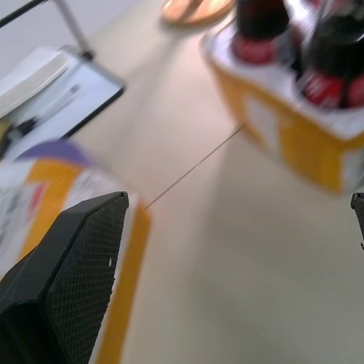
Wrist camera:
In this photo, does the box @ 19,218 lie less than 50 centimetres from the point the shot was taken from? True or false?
true

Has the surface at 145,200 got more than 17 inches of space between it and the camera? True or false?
false

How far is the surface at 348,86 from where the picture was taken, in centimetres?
20 centimetres

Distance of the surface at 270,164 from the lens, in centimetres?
31 centimetres

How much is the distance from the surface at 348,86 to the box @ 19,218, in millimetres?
252 millimetres

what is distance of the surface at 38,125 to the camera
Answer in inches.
18 inches

